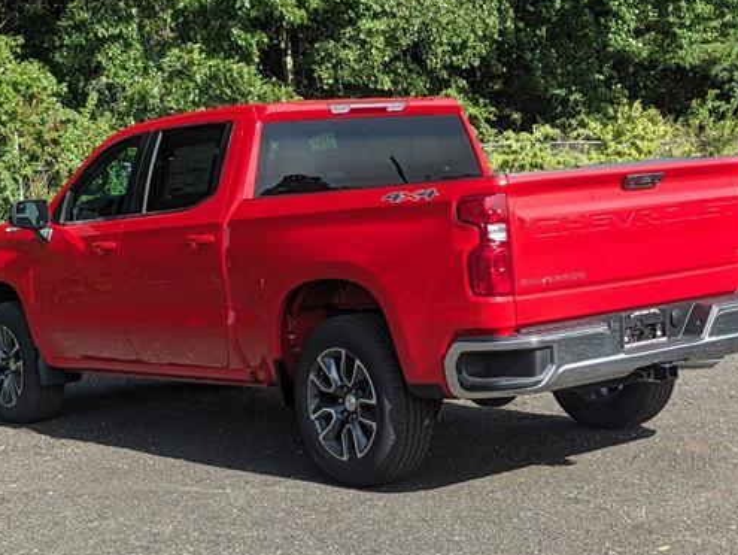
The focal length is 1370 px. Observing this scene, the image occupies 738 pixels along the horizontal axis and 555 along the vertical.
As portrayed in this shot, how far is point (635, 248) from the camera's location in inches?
260

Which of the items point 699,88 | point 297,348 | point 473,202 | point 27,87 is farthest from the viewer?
point 699,88

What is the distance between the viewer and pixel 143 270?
798cm

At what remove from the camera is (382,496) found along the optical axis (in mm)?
6654

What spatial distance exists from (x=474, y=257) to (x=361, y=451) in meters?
1.22

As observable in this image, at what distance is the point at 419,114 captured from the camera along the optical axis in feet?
26.4

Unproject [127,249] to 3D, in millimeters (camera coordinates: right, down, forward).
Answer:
(-1428, -163, 8125)

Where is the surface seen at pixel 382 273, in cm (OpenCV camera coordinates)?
(6, -2, 651)

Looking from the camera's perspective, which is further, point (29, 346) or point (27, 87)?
point (27, 87)

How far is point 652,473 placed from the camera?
22.5 ft

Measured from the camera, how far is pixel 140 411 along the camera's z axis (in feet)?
31.4

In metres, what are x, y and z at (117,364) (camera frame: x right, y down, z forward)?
(-1.56, 0.54, 8.48)

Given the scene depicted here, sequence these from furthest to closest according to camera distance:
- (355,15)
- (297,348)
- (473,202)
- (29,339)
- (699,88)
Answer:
(699,88) > (355,15) > (29,339) > (297,348) > (473,202)

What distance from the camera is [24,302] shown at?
9086 mm

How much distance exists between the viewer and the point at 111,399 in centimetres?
1016

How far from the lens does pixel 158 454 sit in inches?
314

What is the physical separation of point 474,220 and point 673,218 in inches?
47.9

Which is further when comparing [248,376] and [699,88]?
[699,88]

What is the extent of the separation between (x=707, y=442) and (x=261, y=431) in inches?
106

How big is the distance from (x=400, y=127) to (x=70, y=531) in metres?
3.06

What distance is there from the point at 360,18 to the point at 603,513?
796 inches

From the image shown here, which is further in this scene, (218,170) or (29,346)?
(29,346)

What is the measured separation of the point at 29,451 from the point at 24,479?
84cm
